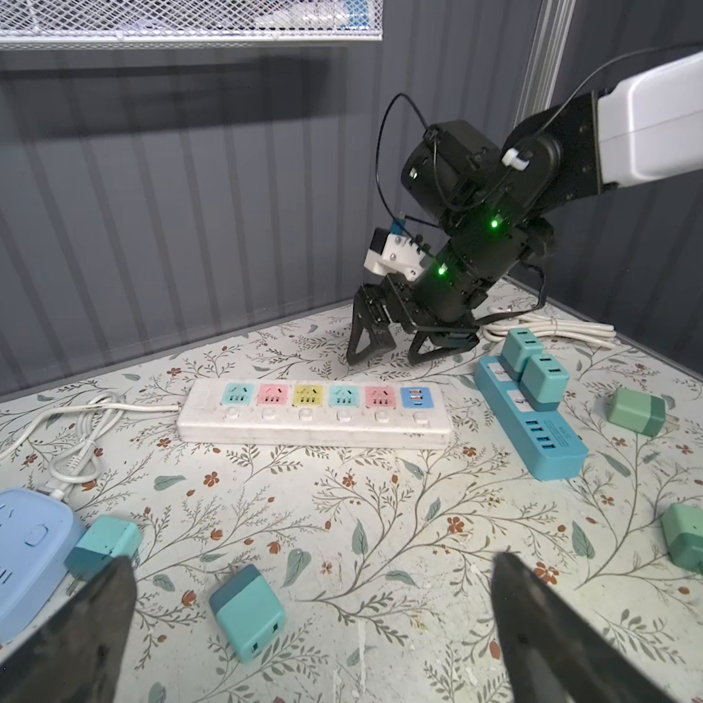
If you measured both the white power strip near (313,413) and the teal plug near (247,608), which would turn out narrower?
A: the white power strip B: the teal plug
B
Moving the blue power strip near (552,450) toward the teal plug: is that a move to the left or to the right in this view?
A: left B: right
A
With respect to the image's vertical axis, is the white power strip near (313,413) displaced down or up from the teal plug?
A: down B: up
B
To end up at the white power strip near (313,413), should the blue power strip near (552,450) be nudged left or right?
A: right B: left
B
Destination is the white power strip near (313,413). Moving the teal plug there: closer to the camera or farther from the camera?
A: farther B: closer
A
